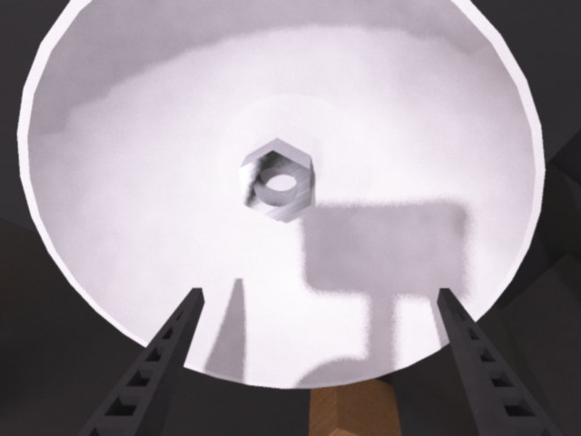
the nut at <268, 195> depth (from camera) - 7 inches
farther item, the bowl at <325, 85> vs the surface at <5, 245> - the surface at <5, 245>
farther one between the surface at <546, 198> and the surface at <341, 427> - the surface at <341, 427>
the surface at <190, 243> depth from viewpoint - 8 inches
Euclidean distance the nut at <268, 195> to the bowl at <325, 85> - 2 inches
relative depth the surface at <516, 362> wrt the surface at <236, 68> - 46 inches
